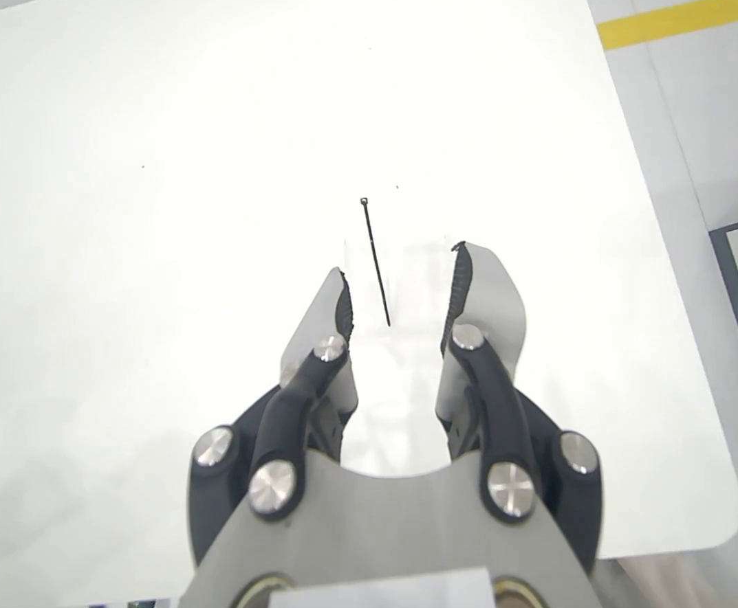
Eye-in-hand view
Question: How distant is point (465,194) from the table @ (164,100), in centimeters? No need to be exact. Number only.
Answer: 30

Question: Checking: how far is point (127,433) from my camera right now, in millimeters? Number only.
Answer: 306

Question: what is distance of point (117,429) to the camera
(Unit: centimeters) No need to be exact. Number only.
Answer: 31

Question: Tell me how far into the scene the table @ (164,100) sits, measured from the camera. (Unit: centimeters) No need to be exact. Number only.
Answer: 31

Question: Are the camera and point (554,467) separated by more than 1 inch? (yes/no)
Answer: yes

